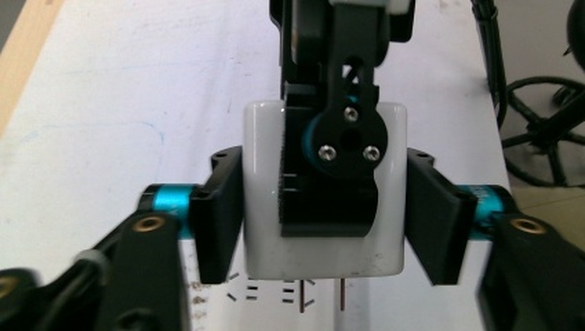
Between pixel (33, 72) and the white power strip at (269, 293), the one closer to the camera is the white power strip at (269, 293).
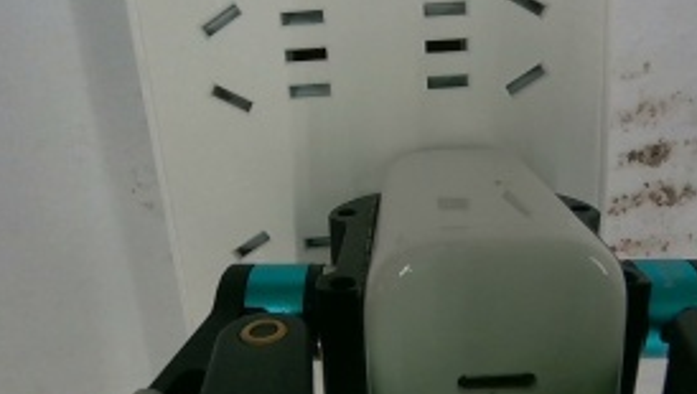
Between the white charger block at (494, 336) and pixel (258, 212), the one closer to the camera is the white charger block at (494, 336).
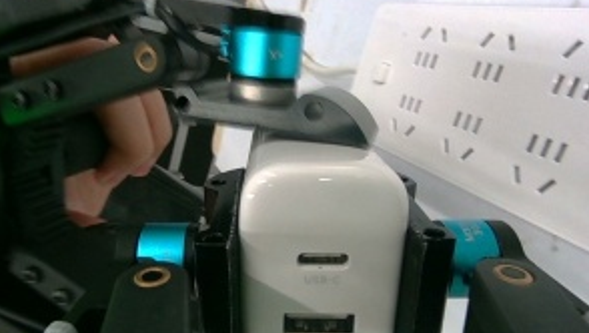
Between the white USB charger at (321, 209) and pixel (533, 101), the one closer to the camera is the white USB charger at (321, 209).
